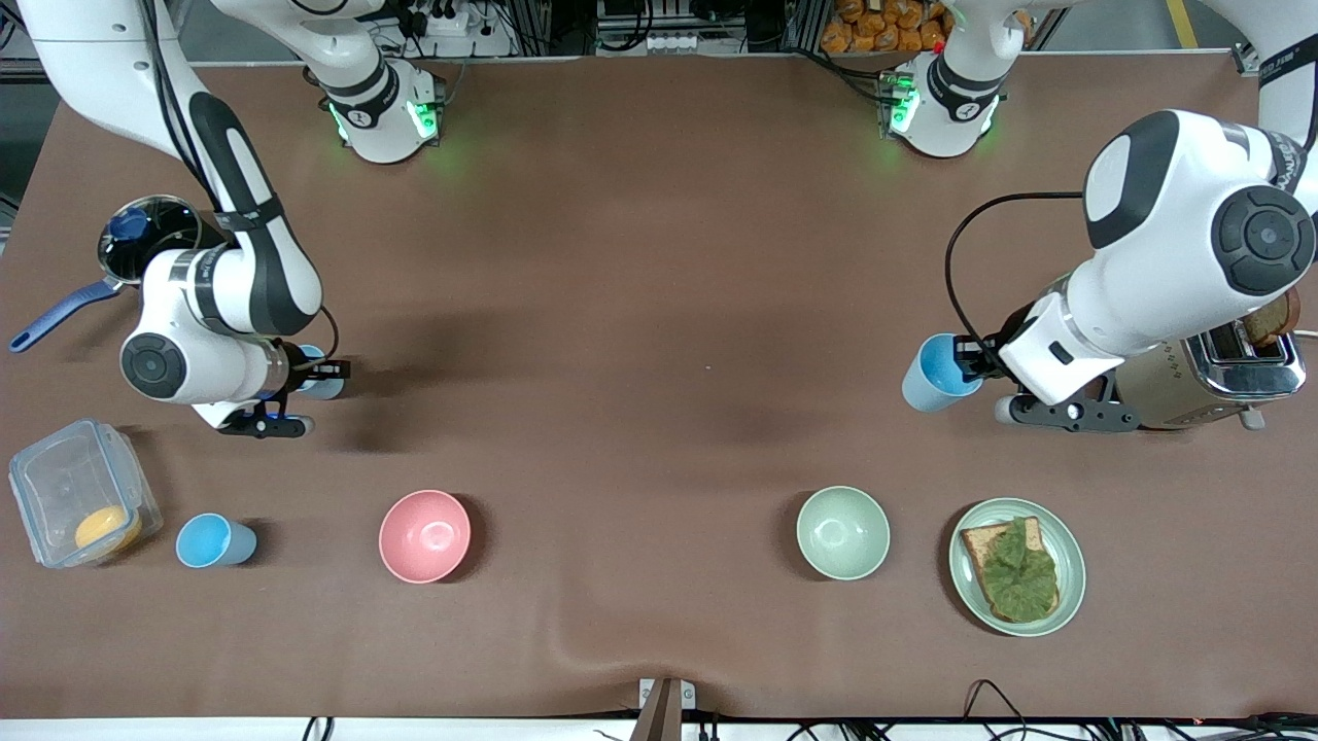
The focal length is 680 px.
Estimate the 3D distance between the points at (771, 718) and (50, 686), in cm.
103.2
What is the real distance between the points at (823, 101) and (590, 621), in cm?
103.0
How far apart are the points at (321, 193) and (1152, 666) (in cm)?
154.5
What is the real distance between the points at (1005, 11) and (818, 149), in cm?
37.7
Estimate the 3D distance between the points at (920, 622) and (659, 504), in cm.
41.3
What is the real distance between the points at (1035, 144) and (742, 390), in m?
0.742
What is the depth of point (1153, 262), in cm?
46.4
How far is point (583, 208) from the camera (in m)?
1.232
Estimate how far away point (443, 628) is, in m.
0.998
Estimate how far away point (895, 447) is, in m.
1.071
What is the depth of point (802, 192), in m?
1.235
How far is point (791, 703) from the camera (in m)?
0.943
